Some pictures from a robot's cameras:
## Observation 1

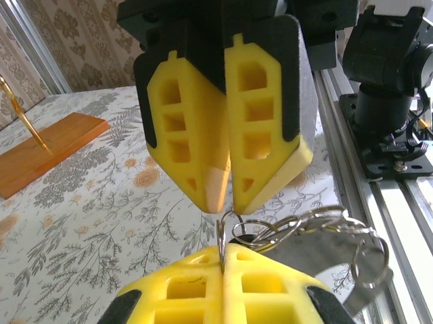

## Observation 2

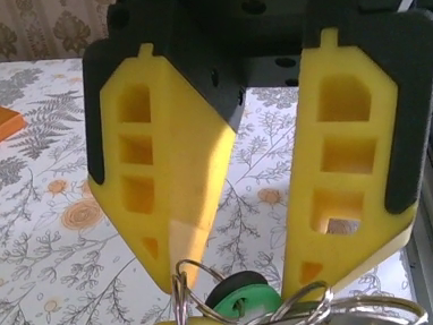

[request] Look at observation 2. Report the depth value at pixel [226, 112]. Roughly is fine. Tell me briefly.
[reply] Pixel [226, 112] sits 6 inches from the camera.
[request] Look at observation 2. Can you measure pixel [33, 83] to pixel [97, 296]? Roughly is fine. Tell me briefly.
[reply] From pixel [33, 83] to pixel [97, 296] it is 17 inches.
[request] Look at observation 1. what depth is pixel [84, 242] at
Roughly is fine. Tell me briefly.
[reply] The photo places pixel [84, 242] at a depth of 12 inches.
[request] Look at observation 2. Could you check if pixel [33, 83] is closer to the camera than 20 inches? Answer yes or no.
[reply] no
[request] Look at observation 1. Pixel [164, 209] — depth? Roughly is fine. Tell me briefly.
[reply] The z-distance from the camera to pixel [164, 209] is 13 inches.
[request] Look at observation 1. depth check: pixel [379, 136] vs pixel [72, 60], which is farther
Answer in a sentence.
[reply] Of pixel [379, 136] and pixel [72, 60], the one farther from the camera is pixel [72, 60].
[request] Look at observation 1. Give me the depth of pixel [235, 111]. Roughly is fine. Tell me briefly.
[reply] The distance from the camera to pixel [235, 111] is 4 inches.
